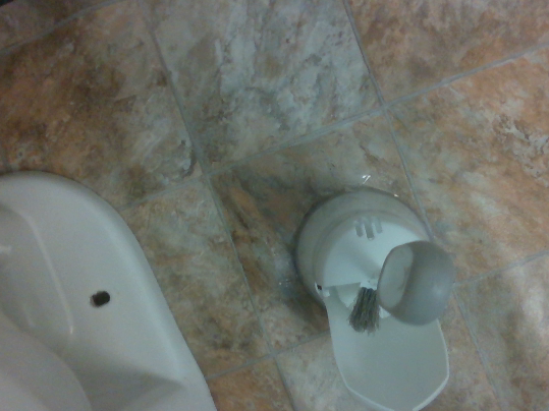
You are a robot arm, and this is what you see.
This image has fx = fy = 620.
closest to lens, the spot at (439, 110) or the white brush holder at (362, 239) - The white brush holder at (362, 239).
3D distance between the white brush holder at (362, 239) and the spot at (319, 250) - 5.4 centimeters.
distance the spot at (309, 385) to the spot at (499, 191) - 27.3 centimeters.
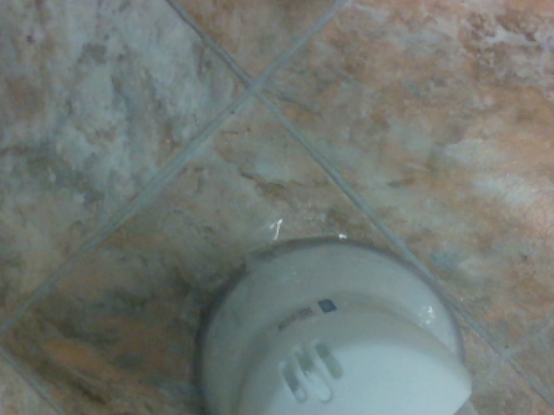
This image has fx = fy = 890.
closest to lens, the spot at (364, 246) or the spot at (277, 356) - The spot at (277, 356).
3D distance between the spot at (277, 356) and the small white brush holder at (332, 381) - 3.3 centimeters.
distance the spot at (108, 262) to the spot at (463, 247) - 18.7 centimeters.
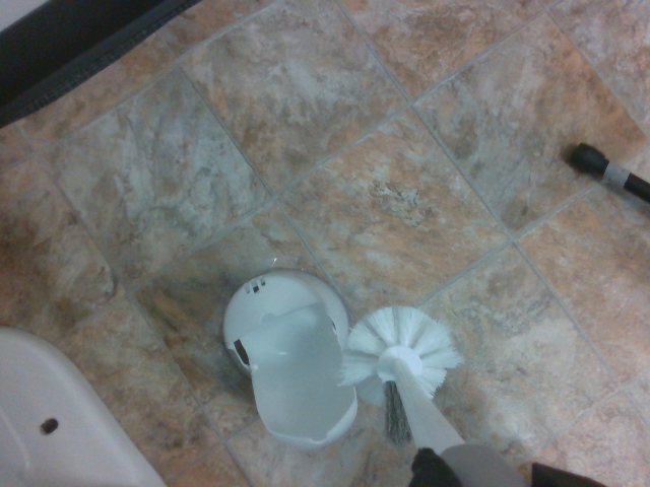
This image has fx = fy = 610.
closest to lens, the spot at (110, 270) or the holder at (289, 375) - The holder at (289, 375).
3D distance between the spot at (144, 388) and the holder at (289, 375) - 19.0 centimeters.
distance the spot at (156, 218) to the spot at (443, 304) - 33.6 centimeters.
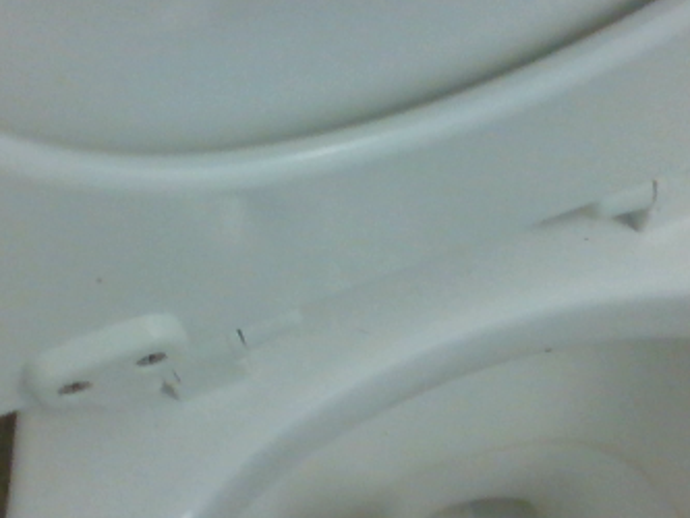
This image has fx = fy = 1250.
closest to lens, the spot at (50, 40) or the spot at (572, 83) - The spot at (50, 40).
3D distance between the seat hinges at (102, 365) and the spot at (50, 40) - 8.5 centimeters.
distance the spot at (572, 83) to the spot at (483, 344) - 9.5 centimeters.
